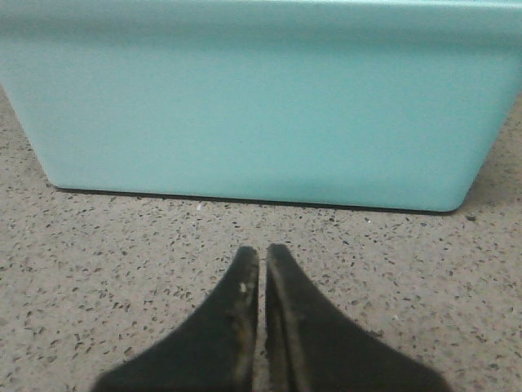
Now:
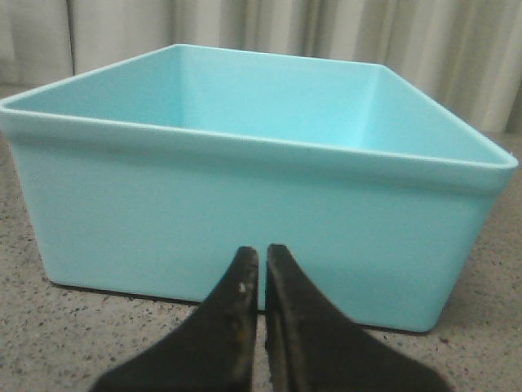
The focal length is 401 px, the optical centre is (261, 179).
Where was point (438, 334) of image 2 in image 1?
[465, 213]
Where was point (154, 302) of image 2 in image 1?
[163, 201]
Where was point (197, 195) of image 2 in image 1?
[194, 76]
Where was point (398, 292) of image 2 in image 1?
[423, 171]
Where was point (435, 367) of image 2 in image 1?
[462, 245]
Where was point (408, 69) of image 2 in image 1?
out of view
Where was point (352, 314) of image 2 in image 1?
[372, 198]
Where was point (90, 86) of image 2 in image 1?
out of view
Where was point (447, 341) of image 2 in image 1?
[474, 219]
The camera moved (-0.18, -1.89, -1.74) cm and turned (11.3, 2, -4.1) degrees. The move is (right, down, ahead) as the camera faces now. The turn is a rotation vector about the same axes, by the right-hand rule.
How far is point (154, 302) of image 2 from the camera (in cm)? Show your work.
In image 1: (163, 201)
Lens distortion: small
Corrected for the turn = (163, 201) rotated by (-11.3, -2, 4.1) degrees = (141, 275)
Shift in y = 275 - 302 = -27 px
Pixels from centre = 275 - 179 = 96 px
Depth = (focal length * move down - pixels from centre * move ahead) / shift = (401 * (-1.89) - 96 * (-1.74)) / (-27) = (-757.89 - (-167.04)) / (-27) = -590.85 / (-27) = 21.9 cm
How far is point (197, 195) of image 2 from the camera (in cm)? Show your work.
In image 1: (194, 76)
Lens distortion: small
Corrected for the turn = (194, 76) rotated by (-11.3, -2, 4.1) degrees = (186, 152)
Shift in y = 152 - 195 = -43 px
Pixels from centre = 152 - 179 = -27 px
Depth = (focal length * move down - pixels from centre * move ahead) / shift = (401 * (-1.89) - (-27) * (-1.74)) / (-43) = (-757.89 - 46.98) / (-43) = -804.87 / (-43) = 18.7 cm
